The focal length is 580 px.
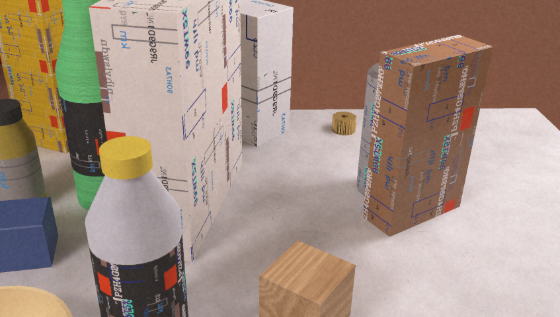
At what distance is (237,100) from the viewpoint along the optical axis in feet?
1.96

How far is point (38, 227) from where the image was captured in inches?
18.58

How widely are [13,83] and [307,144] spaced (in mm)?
339

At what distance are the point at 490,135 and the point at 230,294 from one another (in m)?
0.42

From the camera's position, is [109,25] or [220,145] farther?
[220,145]

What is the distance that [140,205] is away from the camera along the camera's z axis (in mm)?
347

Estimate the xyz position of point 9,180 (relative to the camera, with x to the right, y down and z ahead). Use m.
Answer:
(-0.248, 0.020, 0.535)

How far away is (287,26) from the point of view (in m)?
0.66

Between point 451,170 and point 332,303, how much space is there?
0.686 ft

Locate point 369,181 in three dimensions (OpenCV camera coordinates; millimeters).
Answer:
(84, 21, 544)

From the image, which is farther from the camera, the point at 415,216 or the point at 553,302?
the point at 415,216

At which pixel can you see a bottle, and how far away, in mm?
(135, 236), 346 mm

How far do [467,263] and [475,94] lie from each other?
0.490ft

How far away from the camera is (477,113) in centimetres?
53.5

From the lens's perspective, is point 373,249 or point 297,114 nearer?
point 373,249

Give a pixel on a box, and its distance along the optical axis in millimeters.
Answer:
(176,96), 428 millimeters

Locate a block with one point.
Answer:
[307,284]

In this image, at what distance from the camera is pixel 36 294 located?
41.2 cm

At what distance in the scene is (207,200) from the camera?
0.53 meters

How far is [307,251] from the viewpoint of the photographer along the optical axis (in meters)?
0.44
